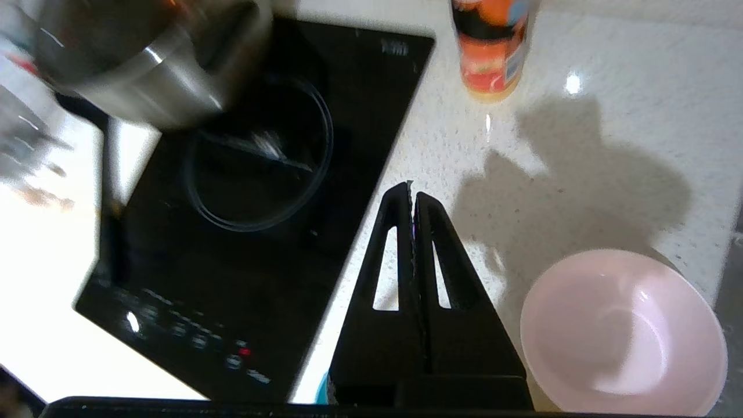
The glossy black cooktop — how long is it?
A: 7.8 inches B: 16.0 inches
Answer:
B
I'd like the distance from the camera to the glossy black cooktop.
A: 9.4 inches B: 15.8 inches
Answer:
B
